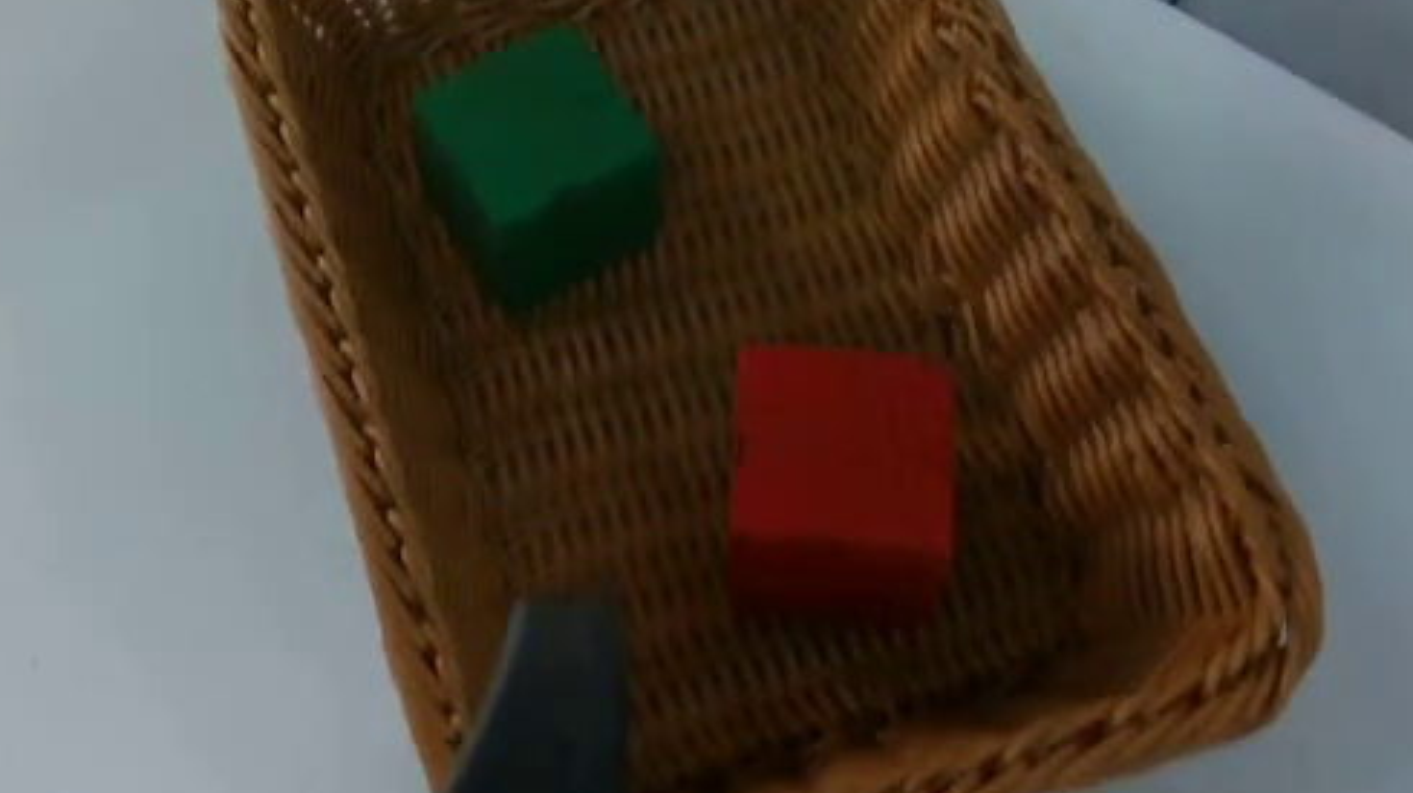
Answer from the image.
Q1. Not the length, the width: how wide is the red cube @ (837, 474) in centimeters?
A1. 4.9 cm

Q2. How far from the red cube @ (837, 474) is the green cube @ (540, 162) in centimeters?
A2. 10.8 cm

